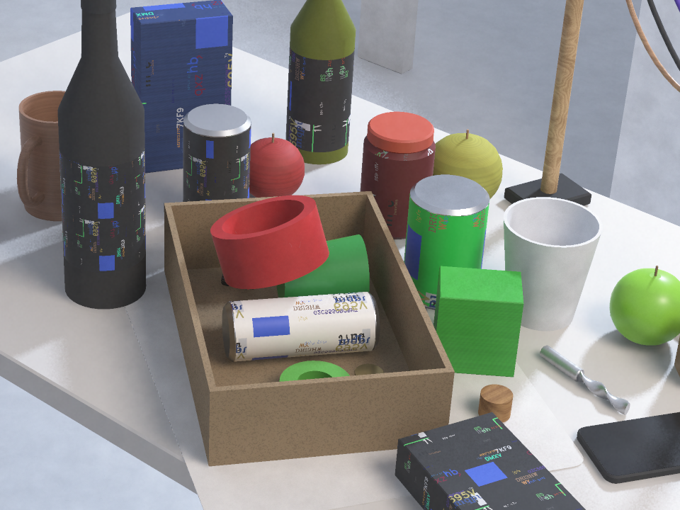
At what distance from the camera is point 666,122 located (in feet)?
10.026

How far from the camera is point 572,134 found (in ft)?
12.084

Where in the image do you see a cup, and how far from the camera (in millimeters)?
(547,264), 1457 millimeters

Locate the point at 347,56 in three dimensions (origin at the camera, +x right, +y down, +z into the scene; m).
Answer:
(0.008, -0.210, 1.707)

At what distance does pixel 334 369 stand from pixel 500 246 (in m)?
0.308

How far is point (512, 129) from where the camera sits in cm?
369.1

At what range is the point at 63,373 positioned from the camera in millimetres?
1409

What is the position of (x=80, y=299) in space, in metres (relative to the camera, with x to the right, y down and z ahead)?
(-0.240, 0.041, 1.496)

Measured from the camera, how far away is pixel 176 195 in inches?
66.36

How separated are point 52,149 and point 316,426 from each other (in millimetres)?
450

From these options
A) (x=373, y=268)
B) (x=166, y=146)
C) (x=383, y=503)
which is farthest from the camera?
(x=166, y=146)

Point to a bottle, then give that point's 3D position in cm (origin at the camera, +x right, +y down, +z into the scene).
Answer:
(102, 171), at (-20.9, -7.4, 142.0)

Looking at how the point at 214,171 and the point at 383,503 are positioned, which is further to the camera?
the point at 214,171

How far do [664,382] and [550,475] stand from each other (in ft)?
0.753

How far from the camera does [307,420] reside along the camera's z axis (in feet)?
4.288

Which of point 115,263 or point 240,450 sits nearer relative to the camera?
point 240,450

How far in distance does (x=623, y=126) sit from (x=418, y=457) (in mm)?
1954

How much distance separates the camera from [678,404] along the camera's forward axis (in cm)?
142.1

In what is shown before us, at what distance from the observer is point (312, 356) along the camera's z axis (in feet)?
4.740
